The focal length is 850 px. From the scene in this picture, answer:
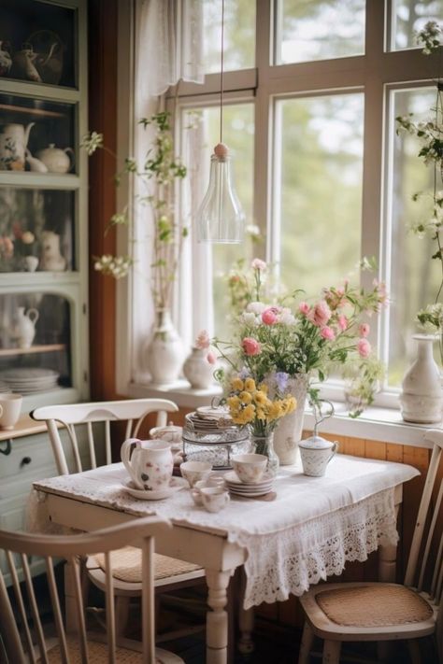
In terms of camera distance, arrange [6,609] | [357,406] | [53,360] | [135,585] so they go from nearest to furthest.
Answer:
[6,609] → [135,585] → [357,406] → [53,360]

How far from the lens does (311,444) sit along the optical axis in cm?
262

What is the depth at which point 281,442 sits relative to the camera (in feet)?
9.06

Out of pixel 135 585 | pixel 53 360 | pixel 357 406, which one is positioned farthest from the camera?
pixel 53 360

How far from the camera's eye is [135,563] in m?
2.69

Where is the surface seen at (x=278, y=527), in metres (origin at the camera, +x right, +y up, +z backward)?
(0.15, -0.51, -2.22)

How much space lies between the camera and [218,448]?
2.60 meters

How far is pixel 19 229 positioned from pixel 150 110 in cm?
76

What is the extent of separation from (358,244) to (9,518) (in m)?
1.71

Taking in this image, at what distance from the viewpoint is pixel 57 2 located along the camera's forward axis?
136 inches

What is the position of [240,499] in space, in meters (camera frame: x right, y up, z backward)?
(0.05, -0.46, -2.36)

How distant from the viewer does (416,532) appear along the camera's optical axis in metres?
2.71

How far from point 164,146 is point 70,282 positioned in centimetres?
70

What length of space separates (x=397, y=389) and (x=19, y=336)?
154 centimetres

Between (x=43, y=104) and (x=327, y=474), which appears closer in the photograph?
(x=327, y=474)

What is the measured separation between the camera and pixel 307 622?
2475 millimetres

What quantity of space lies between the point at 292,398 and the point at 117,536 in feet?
3.16

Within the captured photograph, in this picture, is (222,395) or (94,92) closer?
(222,395)

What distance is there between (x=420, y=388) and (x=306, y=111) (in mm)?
1215

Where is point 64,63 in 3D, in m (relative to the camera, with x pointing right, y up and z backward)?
(-0.65, 1.11, -3.53)

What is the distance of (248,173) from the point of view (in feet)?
11.7

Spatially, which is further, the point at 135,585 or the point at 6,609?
the point at 135,585

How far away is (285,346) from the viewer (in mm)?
2719
